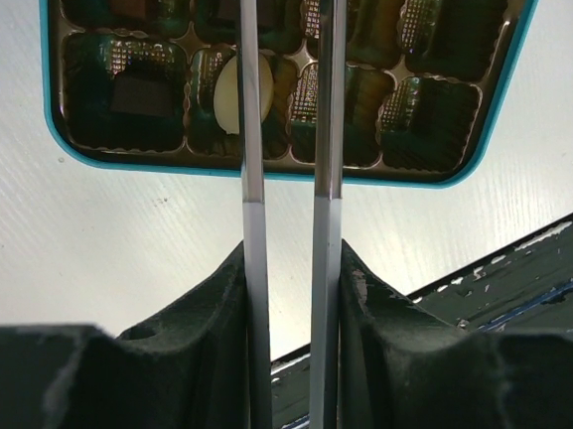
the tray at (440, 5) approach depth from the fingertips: 9 cm
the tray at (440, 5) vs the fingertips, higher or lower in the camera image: higher
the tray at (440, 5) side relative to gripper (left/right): right
